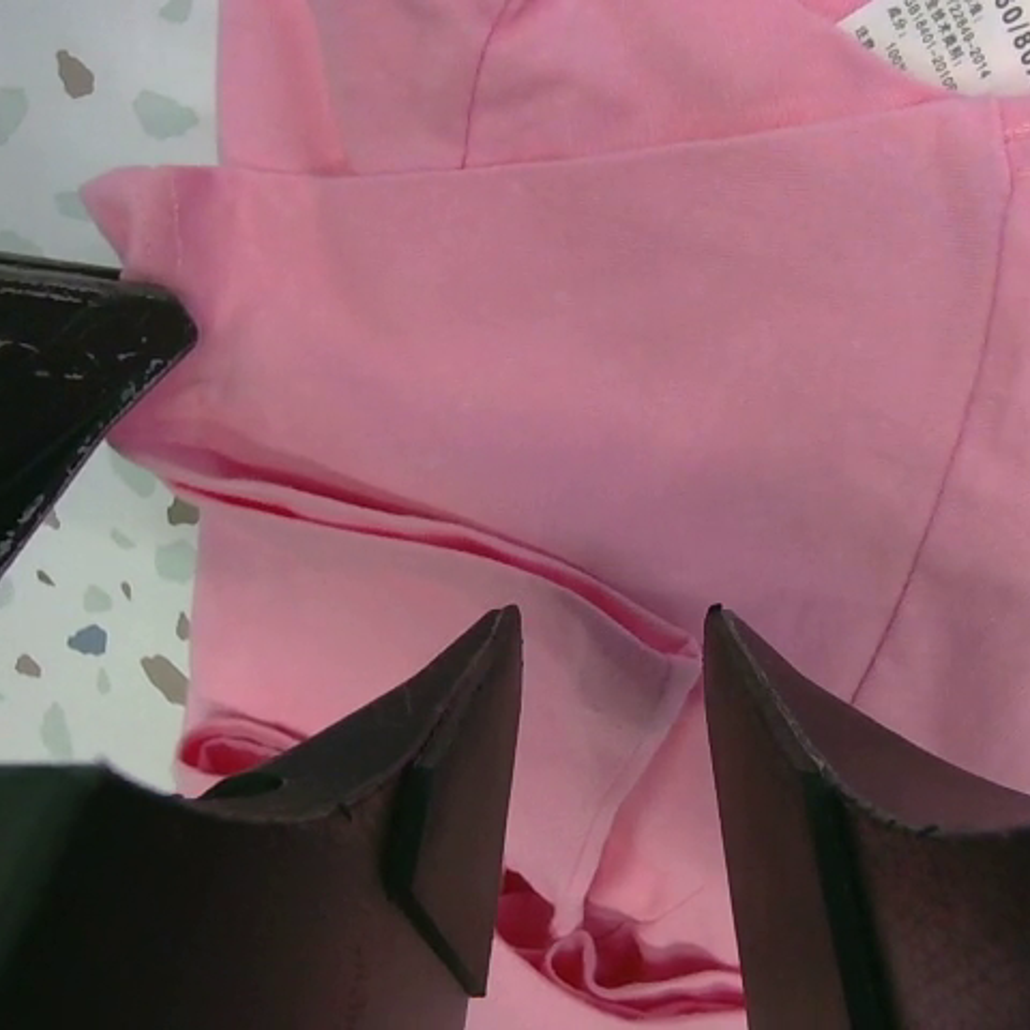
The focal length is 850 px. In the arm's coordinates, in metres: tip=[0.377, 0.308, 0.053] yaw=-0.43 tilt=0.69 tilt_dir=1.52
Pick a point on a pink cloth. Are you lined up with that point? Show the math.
Pink cloth: at (616, 316)
Where the gripper would land, going straight down: (652, 581)
Offset right in the image ≈ -0.008 m
Offset up in the image ≈ 0.054 m
Image right, in the arm's axes = (cos(yaw), sin(yaw)) = (cos(-0.43), sin(-0.43)) = (0.909, -0.417)
Image up, in the arm's axes = (-sin(yaw), cos(yaw)) = (0.417, 0.909)
Move = offset right × image right + offset up × image up = -0.008 × (0.909, -0.417) + 0.054 × (0.417, 0.909) = (0.015, 0.052) m
Goal = tip + move = (0.377, 0.308) + (0.015, 0.052) = (0.392, 0.360) m
Length of the move = √(0.015² + 0.052²) = 0.054 m
Lined up (within 0.02 m)? 0.054 ≥ 0.02, so no
